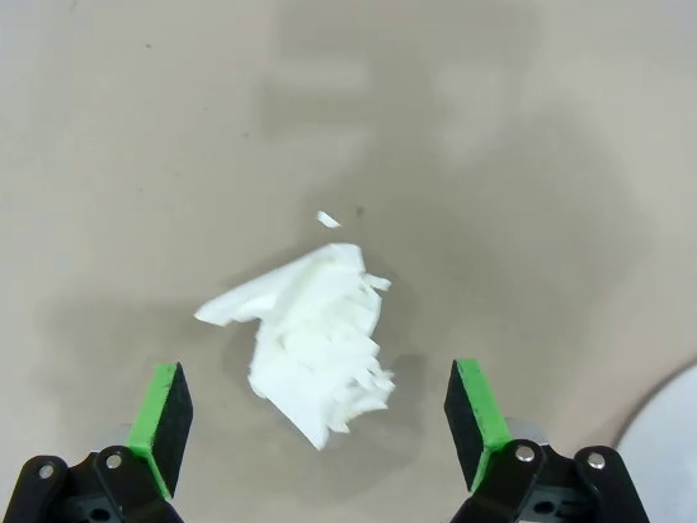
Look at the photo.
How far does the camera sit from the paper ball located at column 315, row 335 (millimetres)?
135 mm.
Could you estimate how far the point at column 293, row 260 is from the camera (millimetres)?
I'd estimate 153 mm.
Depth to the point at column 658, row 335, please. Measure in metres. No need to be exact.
Maybe 0.15 m.
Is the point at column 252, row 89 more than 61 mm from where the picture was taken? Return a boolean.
true
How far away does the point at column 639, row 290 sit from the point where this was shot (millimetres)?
Depth: 149 mm.
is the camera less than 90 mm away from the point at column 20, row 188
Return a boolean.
false
